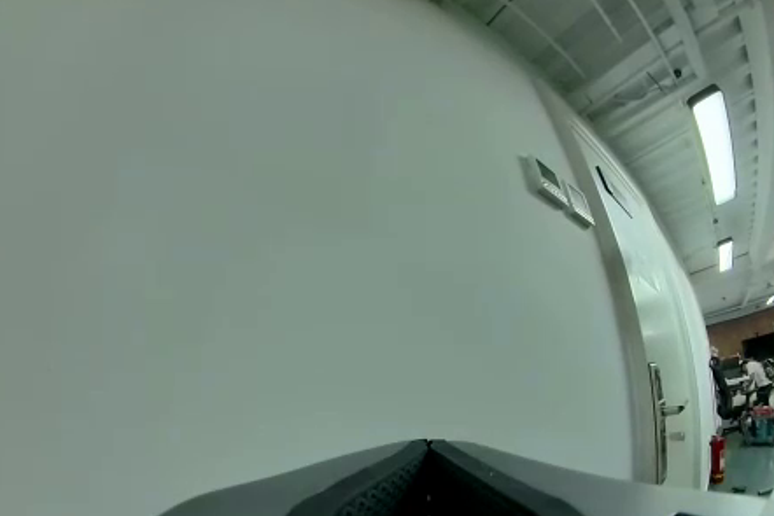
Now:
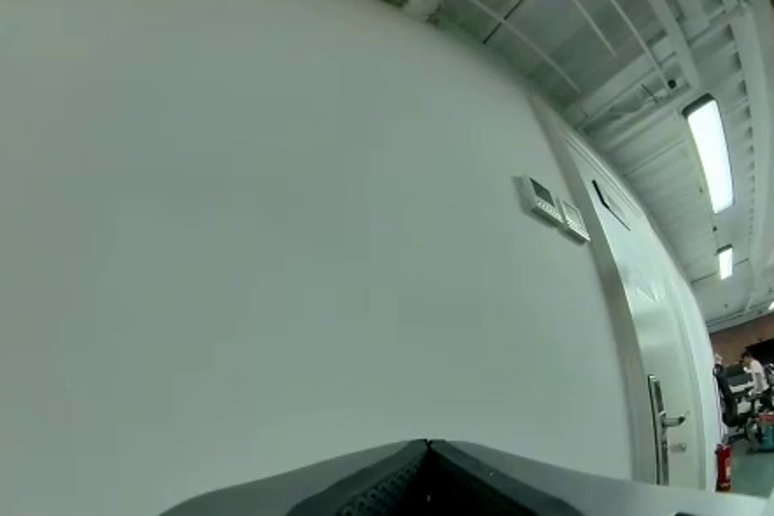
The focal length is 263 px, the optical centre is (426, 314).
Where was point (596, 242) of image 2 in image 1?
[600, 227]
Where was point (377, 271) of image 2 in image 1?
[381, 248]
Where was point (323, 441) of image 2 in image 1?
[324, 425]
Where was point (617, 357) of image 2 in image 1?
[619, 344]
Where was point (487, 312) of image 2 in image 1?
[493, 293]
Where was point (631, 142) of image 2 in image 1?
[635, 130]
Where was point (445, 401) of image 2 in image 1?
[451, 383]
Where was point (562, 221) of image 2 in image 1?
[568, 204]
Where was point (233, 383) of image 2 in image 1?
[229, 364]
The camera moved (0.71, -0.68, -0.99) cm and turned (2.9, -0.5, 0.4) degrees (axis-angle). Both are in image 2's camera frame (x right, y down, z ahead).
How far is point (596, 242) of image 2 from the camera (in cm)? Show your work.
Same point in image 1: (600, 227)
Lens distortion: too large to triangulate
Depth ≈ 56.4 cm
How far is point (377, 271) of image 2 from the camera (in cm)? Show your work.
Same point in image 1: (381, 248)
Lens distortion: small
Corrected for the turn = (381, 248) rotated by (-2.9, 0.5, -0.4) degrees = (383, 262)
Disparity in y = 262 − 271 = -9 px, too small to triangulate
Depth ≈ 23.1 cm
